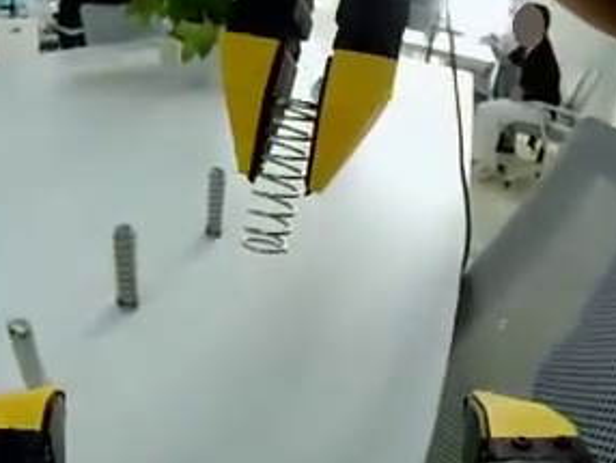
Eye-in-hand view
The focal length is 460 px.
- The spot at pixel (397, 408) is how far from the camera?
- 9.5 inches.
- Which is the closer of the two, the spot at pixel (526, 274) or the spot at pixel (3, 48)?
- The spot at pixel (526, 274).
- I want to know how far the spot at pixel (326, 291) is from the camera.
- 13.1 inches.
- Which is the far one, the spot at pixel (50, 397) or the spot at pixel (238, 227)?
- The spot at pixel (238, 227).
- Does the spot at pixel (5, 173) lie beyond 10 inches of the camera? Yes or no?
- Yes.
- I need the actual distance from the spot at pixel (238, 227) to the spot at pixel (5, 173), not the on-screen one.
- 11.0 inches.
